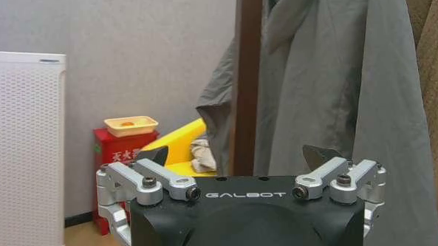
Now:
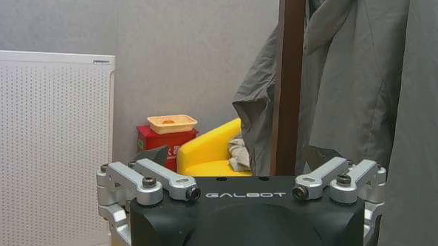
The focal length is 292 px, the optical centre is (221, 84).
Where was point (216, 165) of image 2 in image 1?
[179, 167]
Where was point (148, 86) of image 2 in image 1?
[105, 86]
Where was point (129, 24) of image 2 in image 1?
[83, 21]
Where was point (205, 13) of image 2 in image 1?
[166, 11]
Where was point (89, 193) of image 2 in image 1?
[36, 205]
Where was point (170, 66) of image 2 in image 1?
[129, 65]
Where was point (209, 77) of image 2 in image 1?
[170, 77]
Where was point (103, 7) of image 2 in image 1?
[53, 2]
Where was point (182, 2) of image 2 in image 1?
out of view
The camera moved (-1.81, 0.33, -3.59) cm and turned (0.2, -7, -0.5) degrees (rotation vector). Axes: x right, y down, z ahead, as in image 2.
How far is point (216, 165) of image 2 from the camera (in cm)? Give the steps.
Match in image 1: (179, 167)
Lens distortion: small
Corrected for the turn = (179, 167) rotated by (-0.2, 7, 0.5) degrees = (214, 167)
Shift in x = 214 - 216 = -2 px, too small to triangulate
Depth by eye ≈ 173.5 cm
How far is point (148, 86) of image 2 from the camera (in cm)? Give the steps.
Match in image 1: (105, 86)
Lens distortion: small
Corrected for the turn = (105, 86) rotated by (-0.2, 7, 0.5) degrees = (145, 86)
Shift in x = 145 - 148 = -3 px, too small to triangulate
Depth by eye ≈ 192.2 cm
